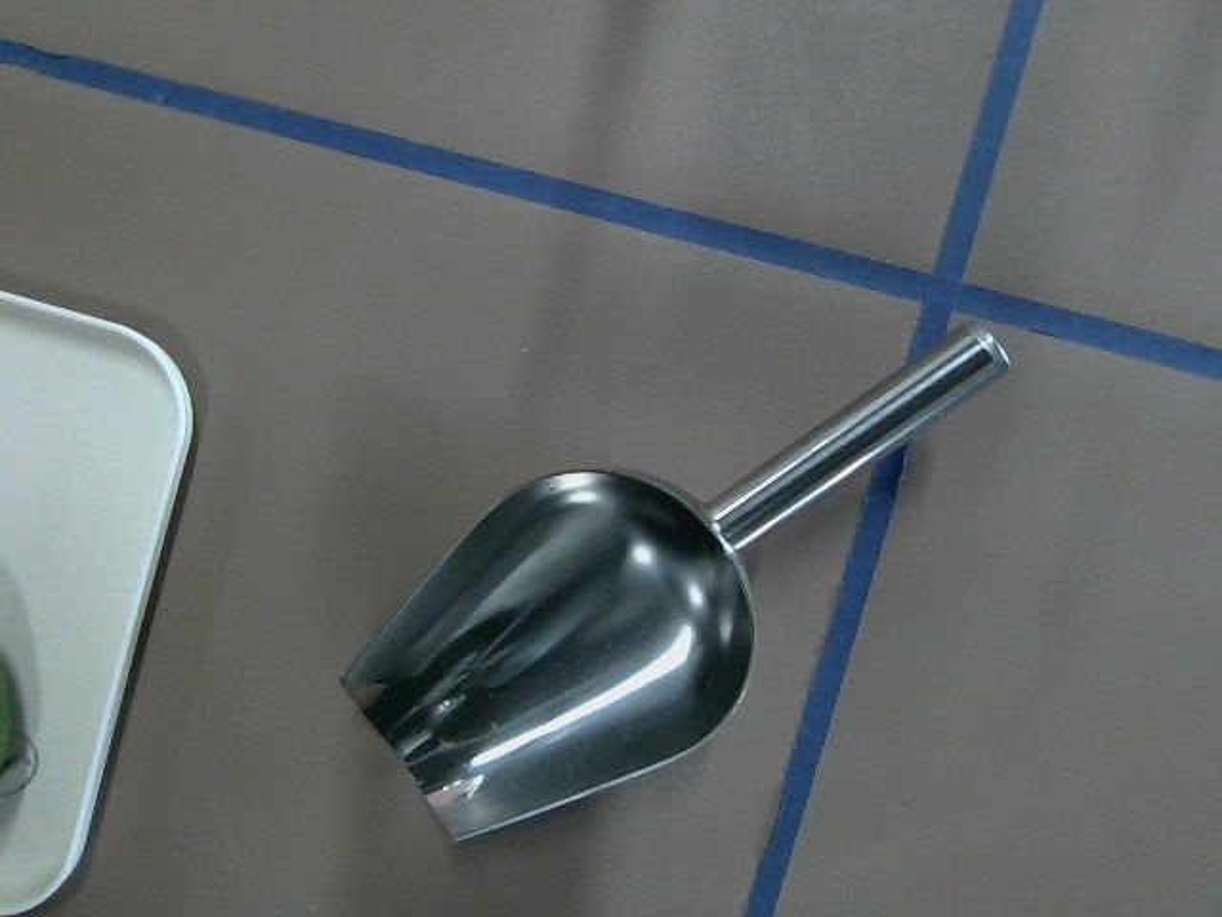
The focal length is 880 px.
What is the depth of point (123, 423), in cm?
32.0
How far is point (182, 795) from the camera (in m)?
0.33
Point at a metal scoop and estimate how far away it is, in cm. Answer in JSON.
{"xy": [573, 648], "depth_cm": 28.4}
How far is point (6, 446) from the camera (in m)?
0.32
